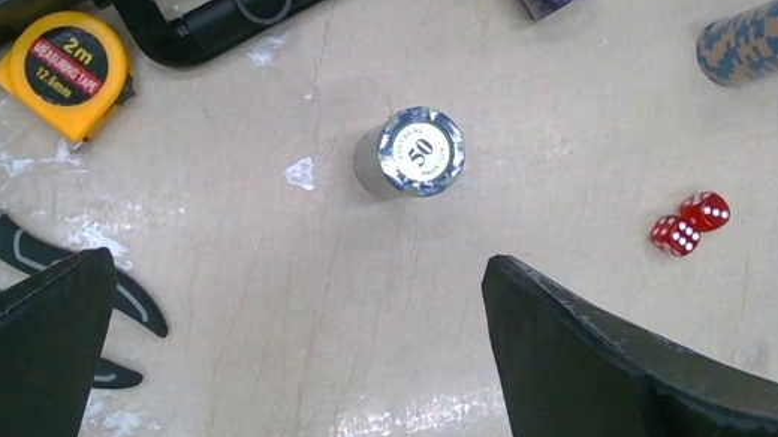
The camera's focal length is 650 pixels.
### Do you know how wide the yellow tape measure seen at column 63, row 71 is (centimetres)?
About 6 cm across.

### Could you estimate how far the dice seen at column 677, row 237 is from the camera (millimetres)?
Looks like 350 mm.

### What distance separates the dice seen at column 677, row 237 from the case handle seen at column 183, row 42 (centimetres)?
The distance is about 28 cm.

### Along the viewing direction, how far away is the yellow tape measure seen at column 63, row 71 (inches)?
I'd estimate 12 in.

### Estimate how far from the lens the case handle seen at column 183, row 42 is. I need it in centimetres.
32 cm or so.

